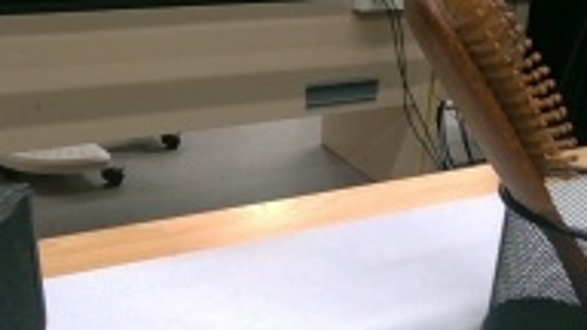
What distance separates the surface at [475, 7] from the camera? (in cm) 29.9 centimetres
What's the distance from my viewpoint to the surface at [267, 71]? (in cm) 162.9 centimetres
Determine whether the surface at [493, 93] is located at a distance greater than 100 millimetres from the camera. Yes
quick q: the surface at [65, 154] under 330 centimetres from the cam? Yes
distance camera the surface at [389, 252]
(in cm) 49.4 centimetres
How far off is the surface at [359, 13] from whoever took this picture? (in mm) 1661 millimetres
